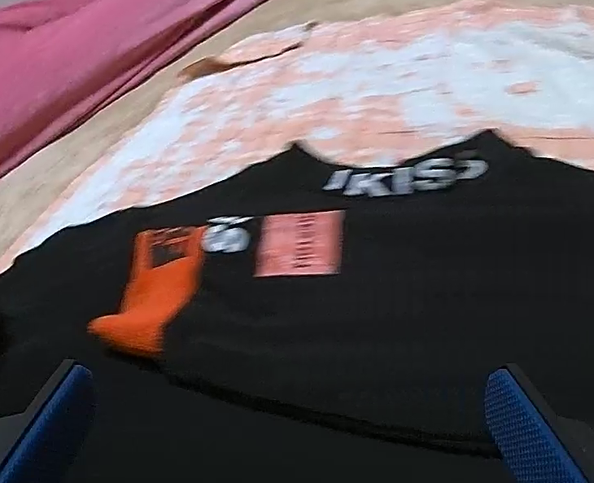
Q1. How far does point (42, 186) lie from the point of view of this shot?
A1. approximately 478 mm

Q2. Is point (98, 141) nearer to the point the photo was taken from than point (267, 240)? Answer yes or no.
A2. no

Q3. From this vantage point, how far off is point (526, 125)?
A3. approximately 334 mm

